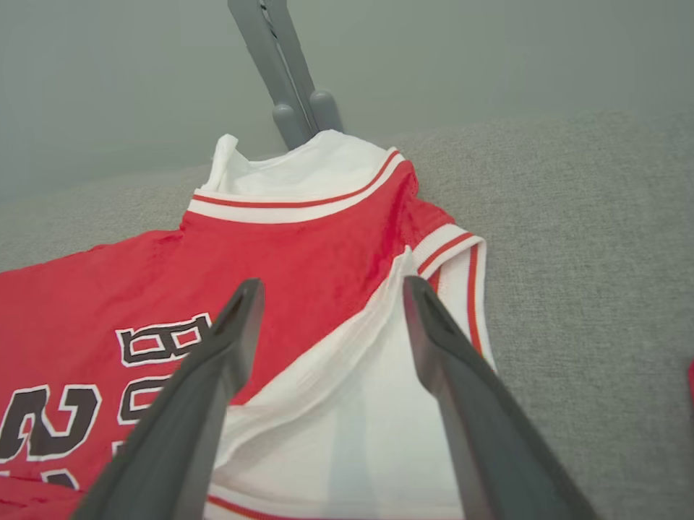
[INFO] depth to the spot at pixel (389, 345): 174 mm
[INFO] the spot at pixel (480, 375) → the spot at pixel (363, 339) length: 107 mm
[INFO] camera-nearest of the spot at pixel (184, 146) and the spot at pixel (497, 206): the spot at pixel (497, 206)
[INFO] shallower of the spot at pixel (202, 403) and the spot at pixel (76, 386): the spot at pixel (202, 403)
